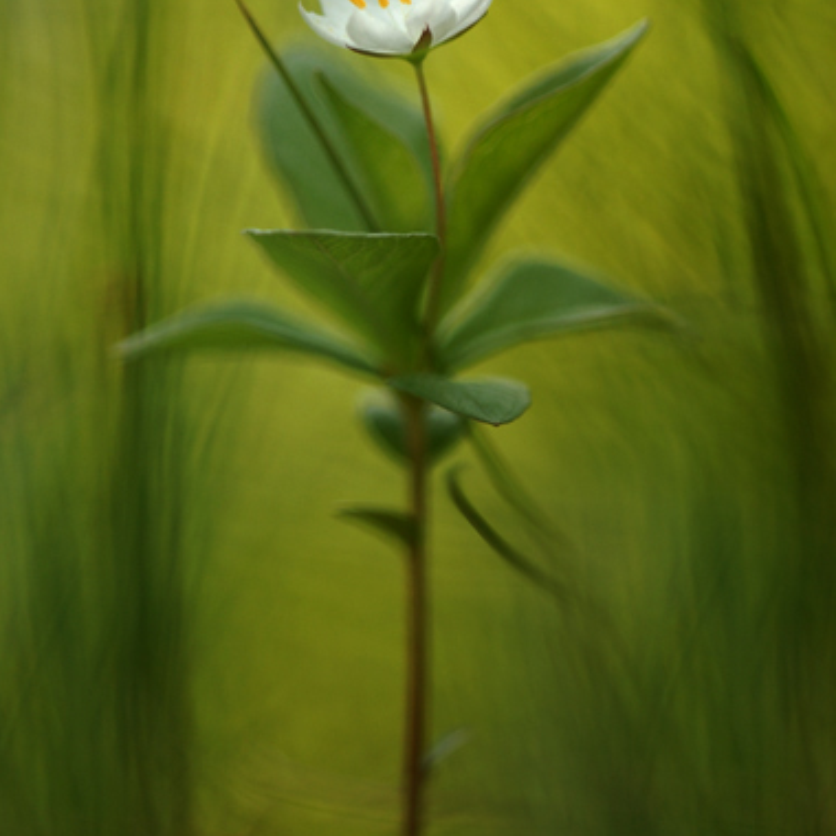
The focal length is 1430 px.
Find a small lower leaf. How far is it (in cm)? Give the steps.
Location: (469, 397)
Endpoints: (390, 381), (529, 405)
Apparent size = sqrt((529 - 390)**2 + (405 - 381)**2) = 141 px
True size ~ 1.1 cm
Depth = focal length * true size / apparent size = 1430 * 1.1 / 141 = 11.2 cm
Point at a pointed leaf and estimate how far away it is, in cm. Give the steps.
Location: (520, 148)
Endpoints: (443, 289), (639, 23)
Apparent size = sqrt((639 - 443)**2 + (289 - 23)**2) = 330 px
True size ~ 2.8 cm
Depth = focal length * true size / apparent size = 1430 * 2.8 / 330 = 12.1 cm
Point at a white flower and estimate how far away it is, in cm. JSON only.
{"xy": [403, 7], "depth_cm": 12.1}
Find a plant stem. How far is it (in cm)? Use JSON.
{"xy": [419, 577], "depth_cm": 12.5}
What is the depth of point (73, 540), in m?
0.16
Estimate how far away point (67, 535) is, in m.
0.16
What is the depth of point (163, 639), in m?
0.14
